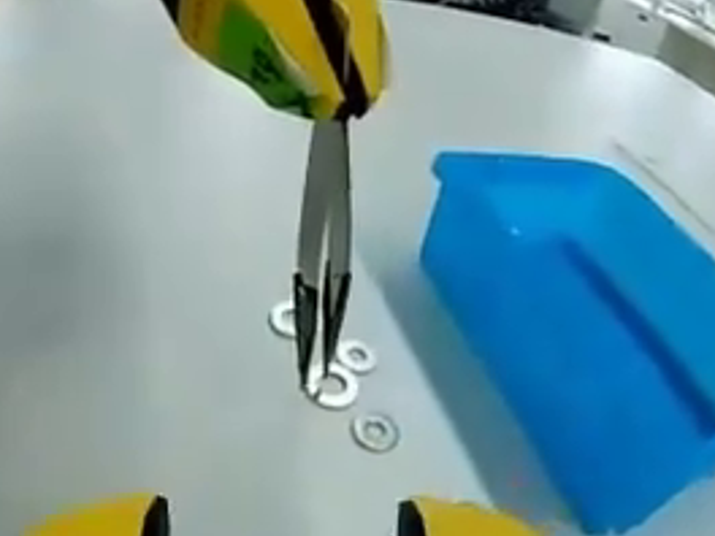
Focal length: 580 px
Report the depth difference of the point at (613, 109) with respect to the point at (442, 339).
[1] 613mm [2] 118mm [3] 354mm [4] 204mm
[3] 354mm
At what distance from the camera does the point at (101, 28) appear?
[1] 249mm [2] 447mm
[2] 447mm
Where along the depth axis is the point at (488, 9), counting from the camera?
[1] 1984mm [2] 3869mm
[1] 1984mm
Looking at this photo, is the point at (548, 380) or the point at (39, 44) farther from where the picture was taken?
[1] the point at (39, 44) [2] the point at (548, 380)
[1] the point at (39, 44)
